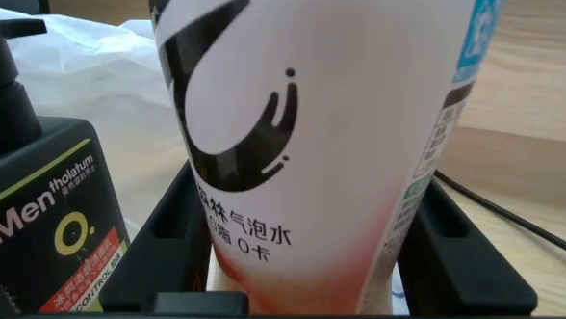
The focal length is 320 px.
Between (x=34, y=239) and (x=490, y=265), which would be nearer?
(x=490, y=265)

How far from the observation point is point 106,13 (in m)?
0.442

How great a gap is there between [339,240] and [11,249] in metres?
0.094

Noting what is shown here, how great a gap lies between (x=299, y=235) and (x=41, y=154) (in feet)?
0.286

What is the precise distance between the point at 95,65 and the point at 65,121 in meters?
0.073

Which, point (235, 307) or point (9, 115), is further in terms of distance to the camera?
point (9, 115)

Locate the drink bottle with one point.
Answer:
[306,126]

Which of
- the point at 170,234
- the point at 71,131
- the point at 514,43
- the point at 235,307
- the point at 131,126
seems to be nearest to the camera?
the point at 235,307

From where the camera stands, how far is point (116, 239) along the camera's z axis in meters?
0.139

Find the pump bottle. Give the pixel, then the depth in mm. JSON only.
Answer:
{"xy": [37, 214], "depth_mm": 97}

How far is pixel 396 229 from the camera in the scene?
0.077 metres

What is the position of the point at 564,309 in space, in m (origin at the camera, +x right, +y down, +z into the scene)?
(0.142, 0.076, 0.163)

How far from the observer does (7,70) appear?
89 millimetres

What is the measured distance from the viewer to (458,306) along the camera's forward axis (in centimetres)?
6.7

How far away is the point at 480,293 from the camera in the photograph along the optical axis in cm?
6.7

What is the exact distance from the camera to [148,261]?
73 mm

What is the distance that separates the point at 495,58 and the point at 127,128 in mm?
337

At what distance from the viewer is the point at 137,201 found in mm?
210

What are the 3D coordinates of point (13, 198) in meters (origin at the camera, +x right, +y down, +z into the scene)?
(-0.078, 0.011, 0.089)
